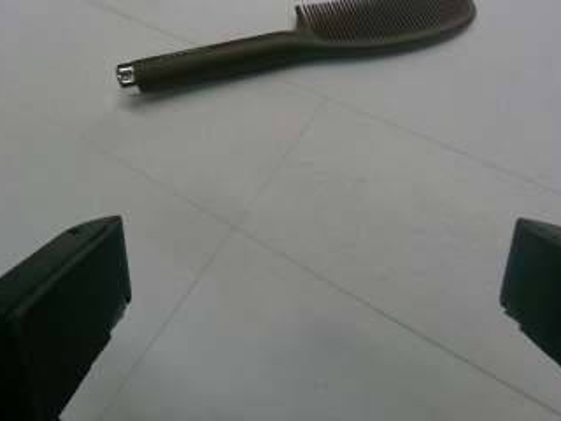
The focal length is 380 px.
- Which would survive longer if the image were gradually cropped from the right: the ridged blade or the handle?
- the handle
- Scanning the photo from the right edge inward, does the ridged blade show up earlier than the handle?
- yes
